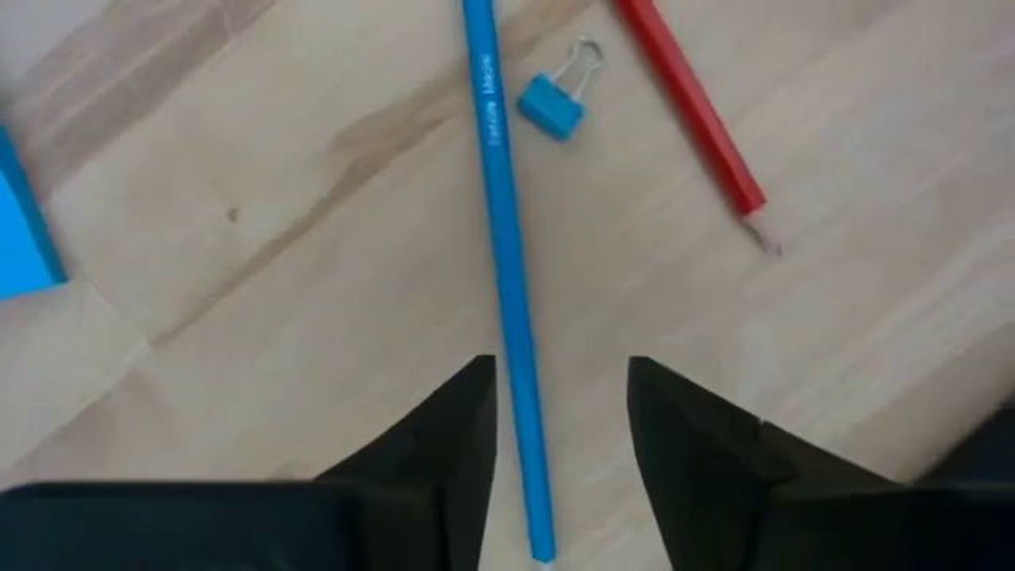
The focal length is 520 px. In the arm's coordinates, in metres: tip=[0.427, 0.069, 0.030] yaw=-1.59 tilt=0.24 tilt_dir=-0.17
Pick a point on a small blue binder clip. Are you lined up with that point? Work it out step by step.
Small blue binder clip: at (554, 99)
Where the gripper would land: (544, 340)
Offset right in the picture ≈ 0.001 m
Offset up in the picture ≈ 0.063 m
Picture right, in the arm's axes = (cos(yaw), sin(yaw)) = (cos(-1.59), sin(-1.59)) = (-0.019, -1.000)
Picture up, in the arm's axes = (-sin(yaw), cos(yaw)) = (1.000, -0.019)
Move = offset right · picture right + offset up · picture up = 0.001 · (-0.019, -1.000) + 0.063 · (1.000, -0.019) = (0.063, -0.002) m
Target = tip + move = (0.427, 0.069) + (0.063, -0.002) = (0.490, 0.067) m
Length of the move = √(0.063² + (-0.002)²) = 0.063 m
Lined up (within 0.02 m)? 0.063 ≥ 0.02, so no
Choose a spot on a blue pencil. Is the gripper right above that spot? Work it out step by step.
Blue pencil: at (505, 270)
Where the gripper would land: (544, 340)
Offset right in the picture ≈ -0.011 m
Offset up in the picture ≈ 0.020 m
Picture right, in the arm's axes = (cos(yaw), sin(yaw)) = (cos(-1.59), sin(-1.59)) = (-0.019, -1.000)
Picture up, in the arm's axes = (-sin(yaw), cos(yaw)) = (1.000, -0.019)
Move = offset right · picture right + offset up · picture up = -0.011 · (-0.019, -1.000) + 0.020 · (1.000, -0.019) = (0.020, 0.011) m
Target = tip + move = (0.427, 0.069) + (0.020, 0.011) = (0.447, 0.080) m
Length of the move = √(0.020² + 0.011²) = 0.023 m
Lined up (within 0.02 m)? 0.023 ≥ 0.02, so no
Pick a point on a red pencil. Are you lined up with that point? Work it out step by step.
Red pencil: at (693, 118)
Where the gripper would land: (544, 340)
Offset right in the picture ≈ 0.037 m
Offset up in the picture ≈ 0.059 m
Picture right, in the arm's axes = (cos(yaw), sin(yaw)) = (cos(-1.59), sin(-1.59)) = (-0.019, -1.000)
Picture up, in the arm's axes = (-sin(yaw), cos(yaw)) = (1.000, -0.019)
Move = offset right · picture right + offset up · picture up = 0.037 · (-0.019, -1.000) + 0.059 · (1.000, -0.019) = (0.058, -0.038) m
Target = tip + move = (0.427, 0.069) + (0.058, -0.038) = (0.485, 0.031) m
Length of the move = √(0.058² + (-0.038)²) = 0.069 m
Lined up (within 0.02 m)? 0.069 ≥ 0.02, so no
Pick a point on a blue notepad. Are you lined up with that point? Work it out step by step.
Blue notepad: at (19, 224)
Where the gripper would land: (544, 340)
Offset right in the picture ≈ -0.132 m
Offset up in the picture ≈ 0.031 m
Picture right, in the arm's axes = (cos(yaw), sin(yaw)) = (cos(-1.59), sin(-1.59)) = (-0.019, -1.000)
Picture up, in the arm's axes = (-sin(yaw), cos(yaw)) = (1.000, -0.019)
Move = offset right · picture right + offset up · picture up = -0.132 · (-0.019, -1.000) + 0.031 · (1.000, -0.019) = (0.034, 0.131) m
Target = tip + move = (0.427, 0.069) + (0.034, 0.131) = (0.461, 0.200) m
Length of the move = √(0.034² + 0.131²) = 0.135 m
Lined up (within 0.02 m)? 0.135 ≥ 0.02, so no
